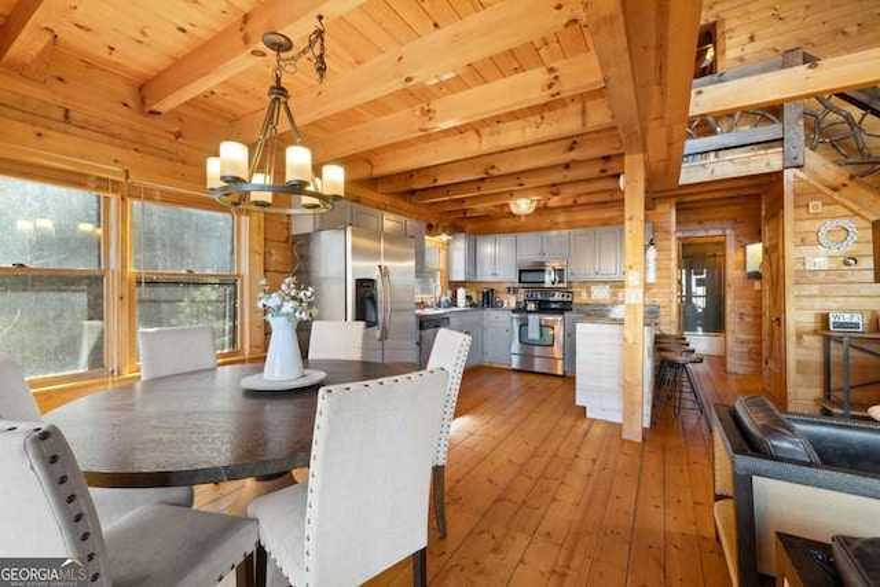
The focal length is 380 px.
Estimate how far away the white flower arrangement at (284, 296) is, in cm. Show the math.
Edges: (258, 298), (315, 298)
True size ~ 26.5 cm
Size in pixels = 315 - 258 = 57 px
Distance = focal length * true size / size in pixels = 380 * 26.5 / 57 = 176.7 cm
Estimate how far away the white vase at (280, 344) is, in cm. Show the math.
Edges: (288, 316), (282, 381)
True size ~ 31.1 cm
Size in pixels = sqrt((288 - 282)**2 + (381 - 316)**2) = 65 px
Distance = focal length * true size / size in pixels = 380 * 31.1 / 65 = 181.8 cm
